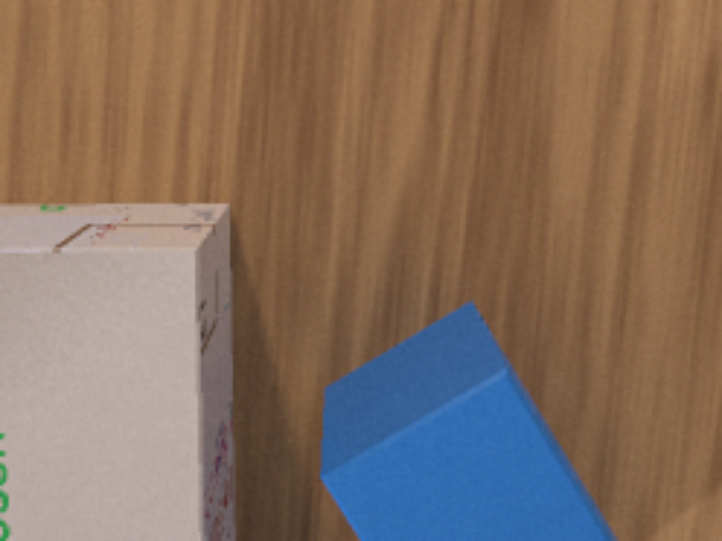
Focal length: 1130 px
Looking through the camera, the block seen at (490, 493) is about 24cm away.
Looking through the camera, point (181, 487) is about 24cm away.
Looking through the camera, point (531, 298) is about 30cm away.
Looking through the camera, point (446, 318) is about 29cm away.
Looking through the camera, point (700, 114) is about 29cm away.
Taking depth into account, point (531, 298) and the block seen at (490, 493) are 7cm apart.
